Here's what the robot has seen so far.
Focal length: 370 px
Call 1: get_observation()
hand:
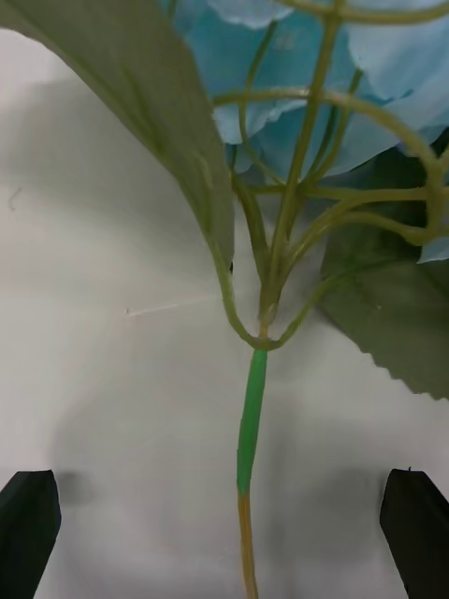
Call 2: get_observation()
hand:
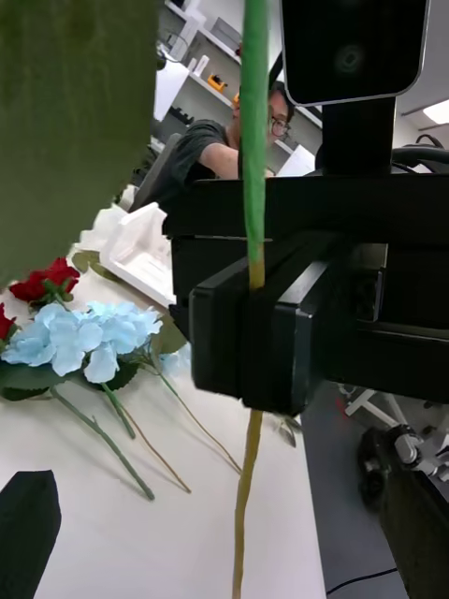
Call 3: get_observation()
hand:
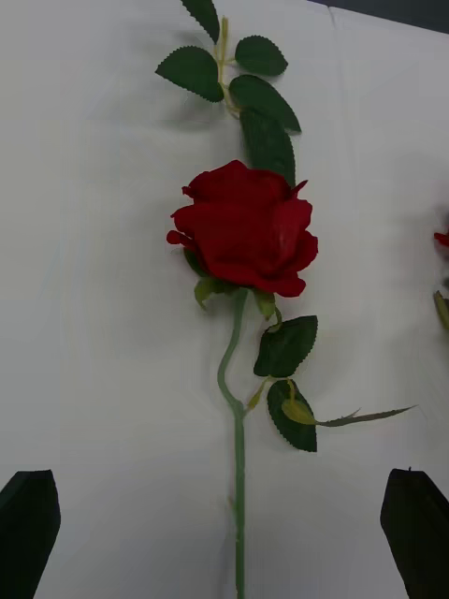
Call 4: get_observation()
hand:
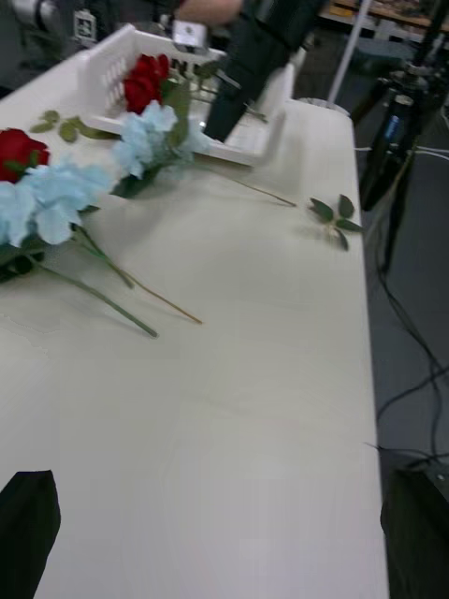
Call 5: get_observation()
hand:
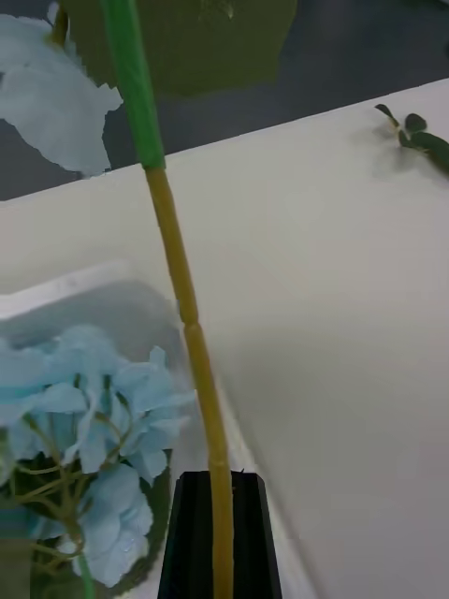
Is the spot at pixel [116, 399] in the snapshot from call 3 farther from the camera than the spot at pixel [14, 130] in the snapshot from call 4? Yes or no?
no
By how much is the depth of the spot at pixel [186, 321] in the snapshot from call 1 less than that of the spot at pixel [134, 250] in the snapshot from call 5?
24.3 cm
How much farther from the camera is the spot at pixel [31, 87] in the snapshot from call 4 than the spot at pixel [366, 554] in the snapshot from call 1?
66.5 cm
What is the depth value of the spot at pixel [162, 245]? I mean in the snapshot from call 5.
36.0 cm
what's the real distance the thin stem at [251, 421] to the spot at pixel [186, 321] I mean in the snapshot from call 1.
3.6 cm
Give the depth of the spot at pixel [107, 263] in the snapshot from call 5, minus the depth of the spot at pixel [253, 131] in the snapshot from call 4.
-43.1 cm
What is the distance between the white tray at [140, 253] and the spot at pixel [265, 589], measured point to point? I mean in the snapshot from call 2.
72.9 cm
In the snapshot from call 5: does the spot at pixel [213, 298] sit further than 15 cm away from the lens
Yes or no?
yes
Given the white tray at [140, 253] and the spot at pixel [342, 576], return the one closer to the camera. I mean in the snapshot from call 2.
the white tray at [140, 253]
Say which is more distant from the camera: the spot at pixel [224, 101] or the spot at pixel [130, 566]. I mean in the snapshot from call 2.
the spot at pixel [224, 101]
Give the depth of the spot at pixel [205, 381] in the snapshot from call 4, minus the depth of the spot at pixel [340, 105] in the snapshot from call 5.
-120.5 cm
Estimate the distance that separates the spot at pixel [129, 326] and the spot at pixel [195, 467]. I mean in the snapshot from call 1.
4.7 cm
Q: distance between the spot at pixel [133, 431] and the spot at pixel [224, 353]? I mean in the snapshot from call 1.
3.7 cm
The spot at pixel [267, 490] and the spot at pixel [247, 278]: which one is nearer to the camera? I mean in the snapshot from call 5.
the spot at pixel [267, 490]
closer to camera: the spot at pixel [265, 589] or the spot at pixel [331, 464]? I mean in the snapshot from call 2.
the spot at pixel [265, 589]
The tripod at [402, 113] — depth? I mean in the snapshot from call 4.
103.7 cm
